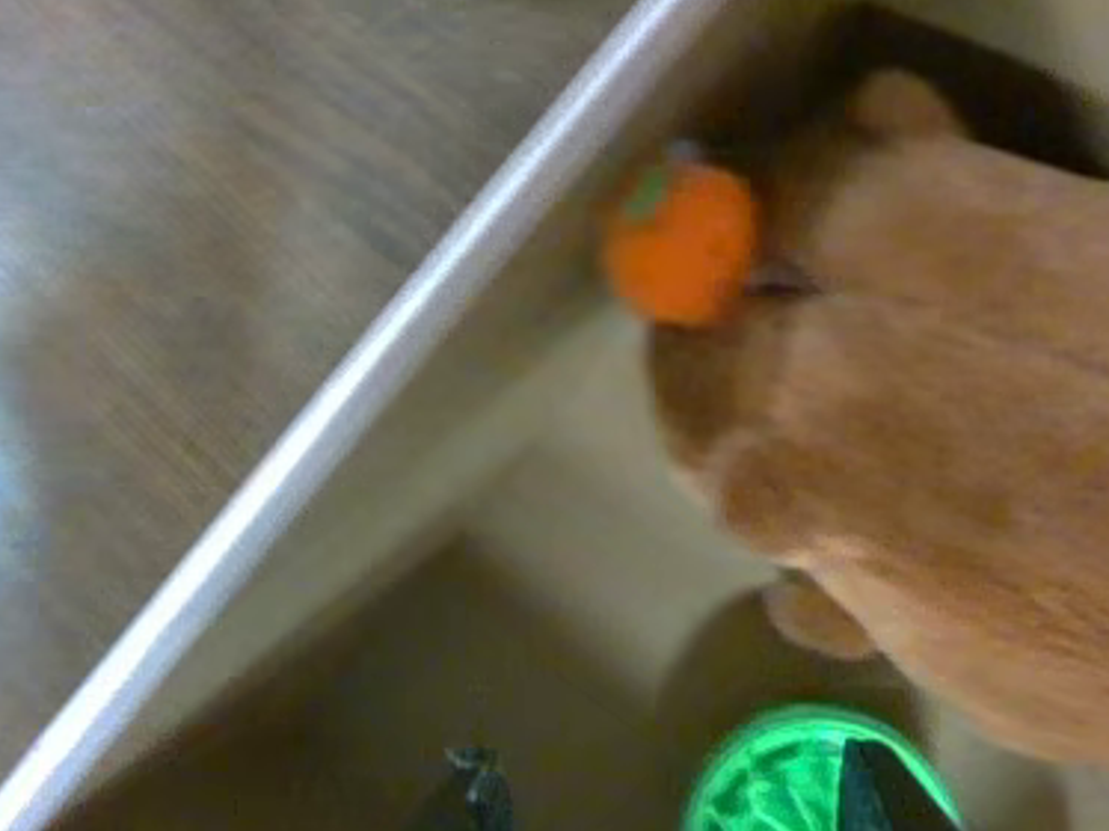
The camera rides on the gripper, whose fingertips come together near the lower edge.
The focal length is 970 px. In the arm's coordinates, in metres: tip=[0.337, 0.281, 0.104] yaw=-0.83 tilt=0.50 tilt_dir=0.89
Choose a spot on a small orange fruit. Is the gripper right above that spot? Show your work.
Small orange fruit: at (686, 227)
Where the gripper would land: (689, 649)
Offset right in the image ≈ 0.002 m
Offset up in the image ≈ 0.065 m
Image right, in the arm's axes = (cos(yaw), sin(yaw)) = (cos(-0.83), sin(-0.83)) = (0.675, -0.738)
Image up, in the arm's axes = (-sin(yaw), cos(yaw)) = (0.738, 0.675)
Move = offset right × image right + offset up × image up = 0.002 × (0.675, -0.738) + 0.065 × (0.738, 0.675) = (0.049, 0.042) m
New position = tip + move = (0.337, 0.281) + (0.049, 0.042) = (0.386, 0.323) m
Distance to move = √(0.049² + 0.042²) = 0.065 m
Lined up (within 0.02 m)? 0.065 ≥ 0.02, so no
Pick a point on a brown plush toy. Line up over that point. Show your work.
Brown plush toy: at (1060, 437)
Where the gripper would land: (689, 649)
Offset right in the image ≈ 0.044 m
Offset up in the image ≈ 0.037 m
Image right, in the arm's axes = (cos(yaw), sin(yaw)) = (cos(-0.83), sin(-0.83)) = (0.675, -0.738)
Image up, in the arm's axes = (-sin(yaw), cos(yaw)) = (0.738, 0.675)
Move = offset right × image right + offset up × image up = 0.044 × (0.675, -0.738) + 0.037 × (0.738, 0.675) = (0.057, -0.007) m
New position = tip + move = (0.337, 0.281) + (0.057, -0.007) = (0.394, 0.274) m
Distance to move = √(0.057² + (-0.007)²) = 0.057 m
Already lined up (within 0.02 m)? 0.057 ≥ 0.02, so no
